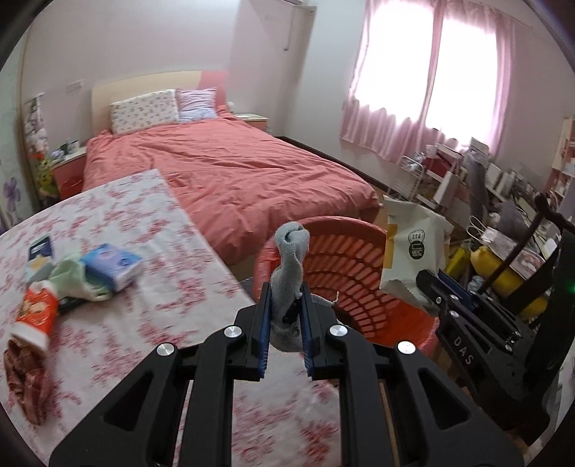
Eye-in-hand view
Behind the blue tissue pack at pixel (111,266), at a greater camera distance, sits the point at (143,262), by 4.6 cm.
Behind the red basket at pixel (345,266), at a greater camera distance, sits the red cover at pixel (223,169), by 62.2 cm.
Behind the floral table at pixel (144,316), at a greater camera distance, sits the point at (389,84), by 159.6 cm.
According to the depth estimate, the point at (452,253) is 144.0 cm from the camera.
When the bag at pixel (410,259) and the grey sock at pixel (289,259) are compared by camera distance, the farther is the bag.
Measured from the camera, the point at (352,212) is 112.5 cm away.
